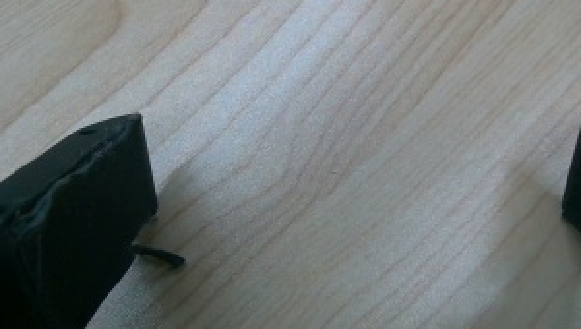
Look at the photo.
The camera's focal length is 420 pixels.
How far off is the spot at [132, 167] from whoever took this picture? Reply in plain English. Looks like 80 millimeters.
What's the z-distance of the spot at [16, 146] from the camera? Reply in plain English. Maybe 106 millimeters.
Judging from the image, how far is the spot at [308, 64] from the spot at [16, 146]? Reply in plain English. approx 73 millimeters
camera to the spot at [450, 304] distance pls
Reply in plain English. I'd say 86 millimeters.
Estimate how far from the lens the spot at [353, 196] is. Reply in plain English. The camera is 95 millimeters from the spot at [353, 196].
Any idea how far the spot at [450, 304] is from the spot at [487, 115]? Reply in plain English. Straight line: 46 millimeters.
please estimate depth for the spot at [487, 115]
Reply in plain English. It's 99 millimeters away.
